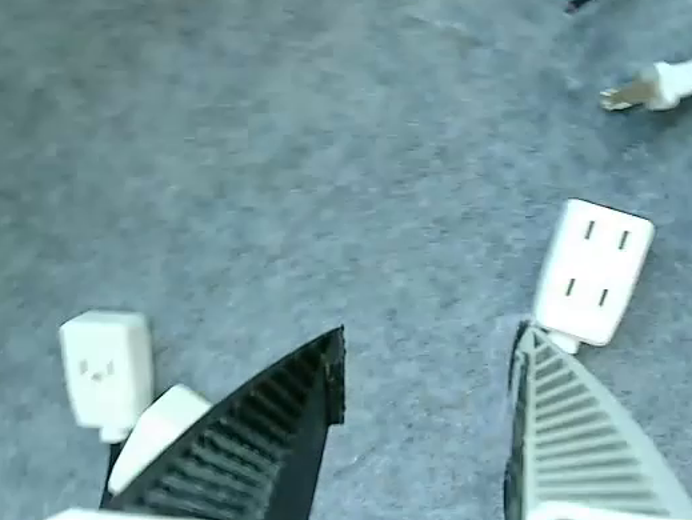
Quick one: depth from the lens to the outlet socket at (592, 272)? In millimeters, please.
212 millimetres

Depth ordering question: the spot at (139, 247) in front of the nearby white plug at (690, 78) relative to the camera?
no

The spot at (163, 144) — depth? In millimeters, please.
246 millimetres

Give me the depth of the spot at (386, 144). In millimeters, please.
232 millimetres

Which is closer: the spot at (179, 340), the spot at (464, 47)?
the spot at (464, 47)

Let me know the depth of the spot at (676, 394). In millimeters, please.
238 millimetres

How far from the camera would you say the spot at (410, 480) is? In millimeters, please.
268 millimetres

